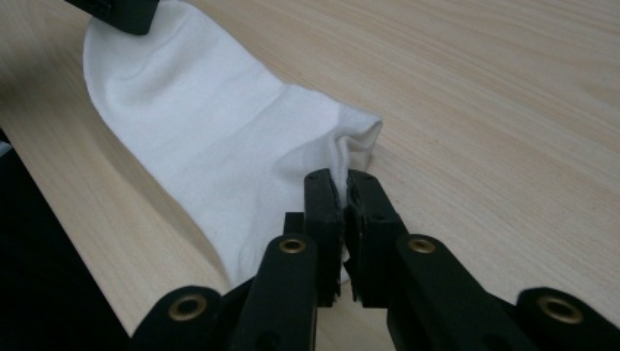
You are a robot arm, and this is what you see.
Question: How distant is the spot at pixel <51, 252> from the spot at pixel <53, 46>? In cm, please. Leave out the unit.
Answer: 15.8

Question: Estimate depth: the sock seen at <220, 138>. In cm, please. Leave out the unit.
Answer: 16.6

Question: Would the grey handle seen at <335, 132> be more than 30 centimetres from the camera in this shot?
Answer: Not in frame

